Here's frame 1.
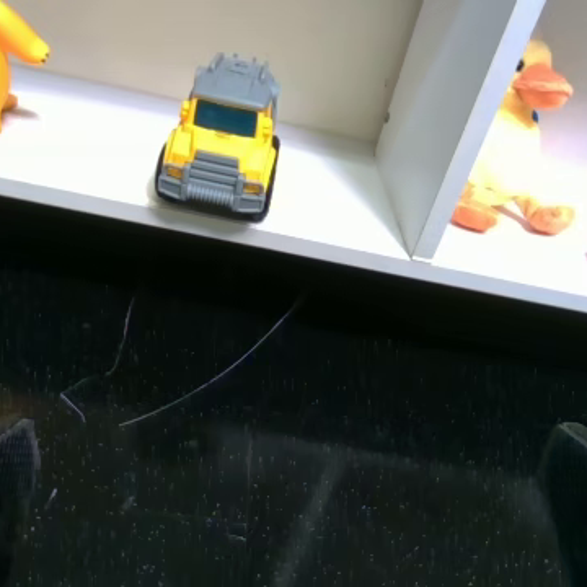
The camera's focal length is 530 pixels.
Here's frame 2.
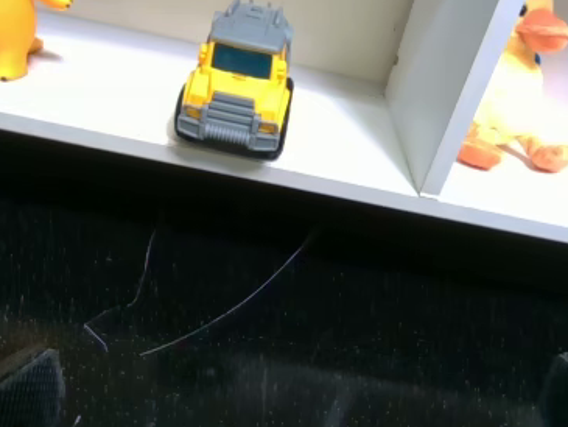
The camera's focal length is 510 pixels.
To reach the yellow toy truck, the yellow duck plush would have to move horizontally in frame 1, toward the left.
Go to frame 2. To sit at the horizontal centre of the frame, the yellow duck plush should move left.
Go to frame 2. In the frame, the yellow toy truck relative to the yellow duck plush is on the left.
